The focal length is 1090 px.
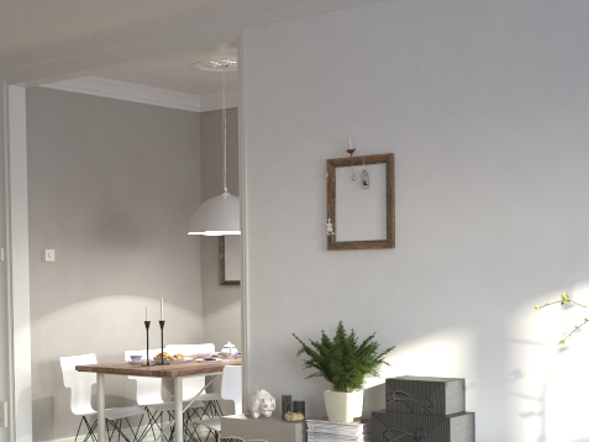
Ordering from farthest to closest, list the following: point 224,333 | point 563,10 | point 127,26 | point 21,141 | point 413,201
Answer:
point 224,333, point 21,141, point 127,26, point 413,201, point 563,10

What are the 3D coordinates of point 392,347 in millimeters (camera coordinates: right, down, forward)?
(485, 631, 5469)

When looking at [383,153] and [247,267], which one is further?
[247,267]

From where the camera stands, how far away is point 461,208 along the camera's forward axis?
17.3ft

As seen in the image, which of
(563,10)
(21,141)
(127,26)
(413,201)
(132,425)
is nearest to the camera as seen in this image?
(563,10)

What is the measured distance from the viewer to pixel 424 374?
5360mm

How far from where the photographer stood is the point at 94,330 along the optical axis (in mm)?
7996

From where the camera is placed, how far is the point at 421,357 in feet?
17.6

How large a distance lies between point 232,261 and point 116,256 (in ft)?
3.40

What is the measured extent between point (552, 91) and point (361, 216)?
1.13 meters

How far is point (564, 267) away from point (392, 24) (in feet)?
4.90

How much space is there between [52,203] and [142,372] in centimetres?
170

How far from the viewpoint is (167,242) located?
8.69m

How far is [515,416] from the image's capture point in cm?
507

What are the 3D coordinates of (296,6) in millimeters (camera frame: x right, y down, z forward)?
(8, -1109, 5833)

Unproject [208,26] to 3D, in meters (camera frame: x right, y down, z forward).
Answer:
(-0.49, -1.08, 6.19)

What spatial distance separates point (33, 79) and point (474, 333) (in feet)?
11.5

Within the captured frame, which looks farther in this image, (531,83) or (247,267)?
(247,267)

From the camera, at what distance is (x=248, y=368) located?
5.99 m

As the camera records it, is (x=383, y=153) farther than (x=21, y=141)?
No

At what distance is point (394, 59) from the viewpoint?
5.53 m

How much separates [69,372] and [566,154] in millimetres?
3848

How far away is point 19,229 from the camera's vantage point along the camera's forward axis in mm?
7276
